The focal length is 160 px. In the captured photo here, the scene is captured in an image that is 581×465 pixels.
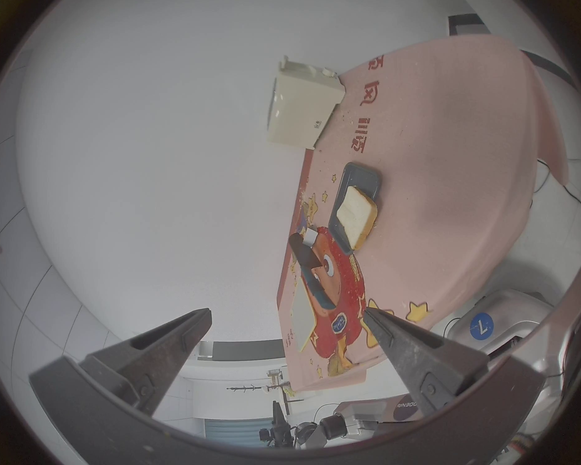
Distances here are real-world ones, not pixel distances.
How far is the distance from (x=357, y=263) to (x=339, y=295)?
100mm

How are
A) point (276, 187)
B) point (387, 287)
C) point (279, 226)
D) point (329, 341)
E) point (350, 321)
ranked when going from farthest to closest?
point (279, 226) → point (276, 187) → point (329, 341) → point (350, 321) → point (387, 287)

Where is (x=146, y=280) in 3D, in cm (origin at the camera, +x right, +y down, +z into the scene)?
(-89.7, 30.4, 77.5)

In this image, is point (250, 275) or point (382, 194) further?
point (250, 275)

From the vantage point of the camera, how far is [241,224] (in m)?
0.715

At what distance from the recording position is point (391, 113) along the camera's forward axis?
7.30 inches

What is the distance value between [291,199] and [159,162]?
55.9 centimetres

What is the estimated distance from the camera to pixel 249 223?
719mm

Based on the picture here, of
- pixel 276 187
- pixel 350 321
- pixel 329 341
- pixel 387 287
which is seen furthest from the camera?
pixel 276 187

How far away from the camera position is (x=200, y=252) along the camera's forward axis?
759mm

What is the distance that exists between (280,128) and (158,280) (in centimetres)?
106.0

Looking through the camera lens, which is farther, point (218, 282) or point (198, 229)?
point (218, 282)

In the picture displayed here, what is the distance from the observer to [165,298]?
0.881m

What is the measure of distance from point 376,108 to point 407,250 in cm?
23.7

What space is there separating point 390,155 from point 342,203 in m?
0.126

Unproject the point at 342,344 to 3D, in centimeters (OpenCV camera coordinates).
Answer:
(11.2, 24.1, 29.6)

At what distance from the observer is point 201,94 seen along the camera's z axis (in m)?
0.394

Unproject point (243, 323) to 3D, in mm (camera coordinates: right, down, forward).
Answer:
(-410, 801, 1266)

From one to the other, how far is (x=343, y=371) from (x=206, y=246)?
2.462 ft

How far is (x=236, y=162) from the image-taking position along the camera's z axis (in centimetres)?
55.9

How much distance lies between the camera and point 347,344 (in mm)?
279

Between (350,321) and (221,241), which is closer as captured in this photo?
(350,321)

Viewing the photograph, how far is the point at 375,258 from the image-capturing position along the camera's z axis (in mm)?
236
